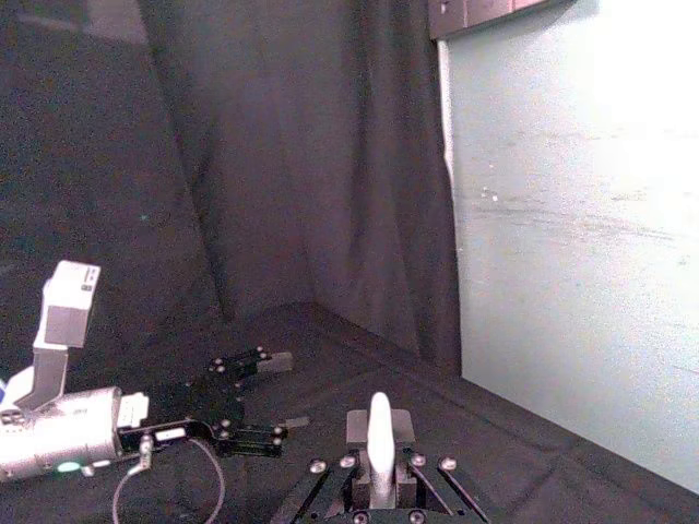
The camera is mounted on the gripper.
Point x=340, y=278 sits 36 inches from the camera.
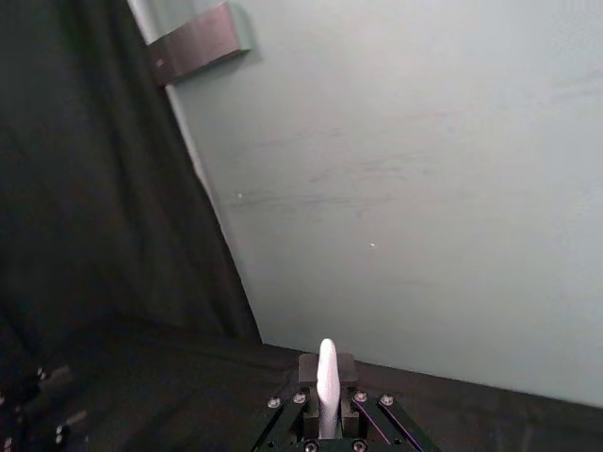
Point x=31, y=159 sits 30 inches from the camera.
